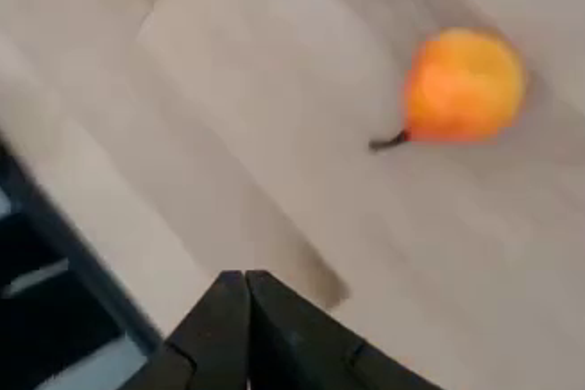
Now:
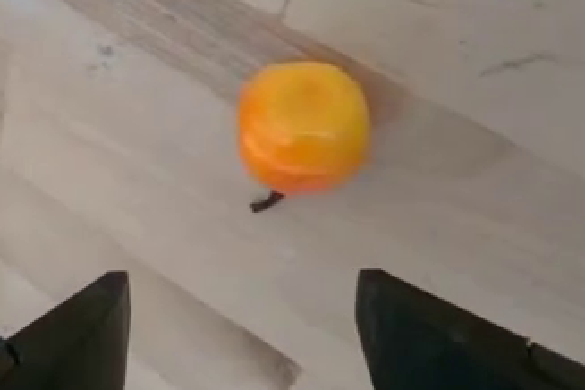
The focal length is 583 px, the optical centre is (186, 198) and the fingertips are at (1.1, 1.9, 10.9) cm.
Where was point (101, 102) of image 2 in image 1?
[264, 18]
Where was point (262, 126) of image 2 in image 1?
[437, 74]
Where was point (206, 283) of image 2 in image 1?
[294, 198]
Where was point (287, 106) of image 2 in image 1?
[468, 64]
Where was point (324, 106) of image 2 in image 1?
[498, 73]
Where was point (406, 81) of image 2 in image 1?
[551, 77]
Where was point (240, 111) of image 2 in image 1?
[409, 60]
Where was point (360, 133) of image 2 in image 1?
[514, 105]
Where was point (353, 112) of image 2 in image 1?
[516, 86]
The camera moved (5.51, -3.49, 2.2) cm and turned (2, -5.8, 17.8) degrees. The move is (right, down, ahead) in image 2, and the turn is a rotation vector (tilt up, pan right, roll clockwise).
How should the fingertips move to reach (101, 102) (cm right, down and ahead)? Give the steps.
Match in image 1: (264, 18)
Lens distortion: small
Corrected for the turn = (264, 18) rotated by (-2, 5.8, -17.8) degrees = (267, 13)
Disparity in x = 267 - 101 = 166 px
Pixels from centre = 267 - 186 = 81 px
Depth = (focal length × move right - pixels from centre × move ahead) / disparity = (583 × 5.51 - 81 × 2.2) / 166 = (3212.33 - 178.2) / 166 = 3034.13 / 166 = 18.3 cm
Right of the camera = (x - centre x) × depth / focal length = (101 - 186) × 18.3 / 583 = -2.7 cm
Down from the camera = (y - centre y) × depth / focal length = (102 - 198) × 18.3 / 583 = -3.0 cm
From the fingertips = (right, down, depth) - fingertips = (-2.7, -3.0, 18.3) - (1.1, 1.9, 10.9) = (-3.8, -4.9, 7.4) cm
Between the fingers? no
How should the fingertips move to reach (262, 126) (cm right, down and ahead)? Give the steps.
Match in image 1: (437, 74)
Lens distortion: small
Corrected for the turn = (437, 74) rotated by (-2, 5.8, -17.8) degrees = (457, 7)
Disparity in x = 457 - 262 = 195 px
Pixels from centre = 457 - 186 = 271 px
Depth = (focal length × move right - pixels from centre × move ahead) / disparity = (583 × 5.51 - 271 × 2.2) / 195 = (3212.33 - 596.2) / 195 = 2616.13 / 195 = 13.4 cm
Right of the camera = (x - centre x) × depth / focal length = (262 - 186) × 13.4 / 583 = 1.7 cm
Down from the camera = (y - centre y) × depth / focal length = (126 - 198) × 13.4 / 583 = -1.7 cm
From the fingertips = (right, down, depth) - fingertips = (1.7, -1.7, 13.4) - (1.1, 1.9, 10.9) = (0.6, -3.6, 2.5) cm
Between the fingers? no
